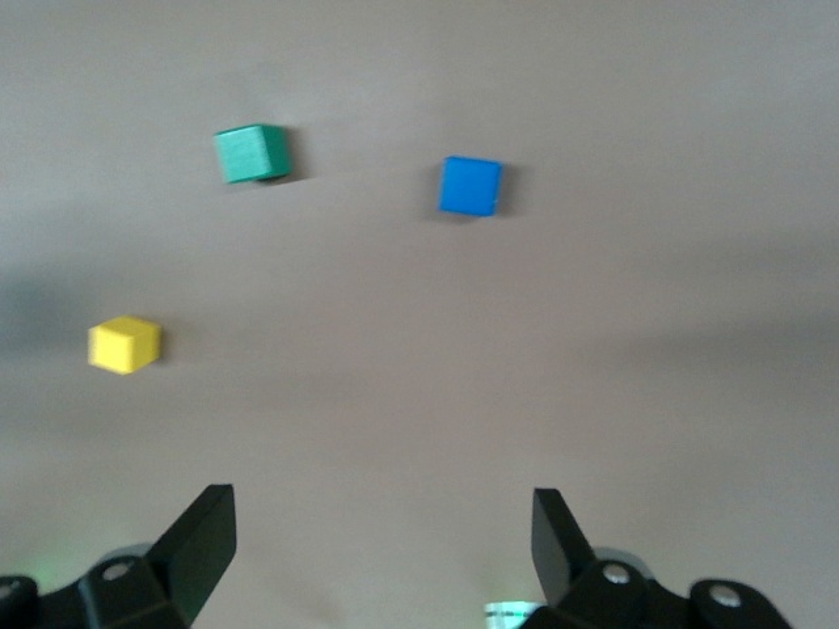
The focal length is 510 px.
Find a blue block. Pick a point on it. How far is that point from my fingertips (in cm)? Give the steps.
Where the fingertips would meet: at (389, 501), depth ≈ 16.4 cm
Blue block: at (469, 184), depth ≈ 46.3 cm
Ahead = object depth - fingertip depth = 46.3 - 16.4 = 29.9 cm
Right of the fingertips ≈ 5.4 cm
Down from the fingertips ≈ -18.1 cm
Total distance = sqrt(ahead^2 + right^2 + down^2) = sqrt(29.9^2 + 5.4^2 + (-18.1)^2) = 35.4 cm
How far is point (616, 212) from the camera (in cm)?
49.2
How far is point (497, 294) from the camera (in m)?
0.537
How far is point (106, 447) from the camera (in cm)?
70.4
